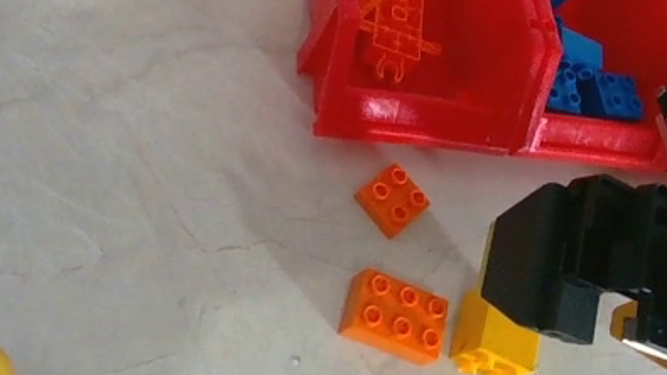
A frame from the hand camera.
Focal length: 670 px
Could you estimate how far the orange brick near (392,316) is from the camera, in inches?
12.8 in.

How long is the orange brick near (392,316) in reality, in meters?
0.050 m.

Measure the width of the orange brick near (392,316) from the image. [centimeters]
3.3 cm.

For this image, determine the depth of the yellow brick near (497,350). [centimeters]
32.3 cm.

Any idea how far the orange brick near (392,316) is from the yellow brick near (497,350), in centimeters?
5.4 cm.

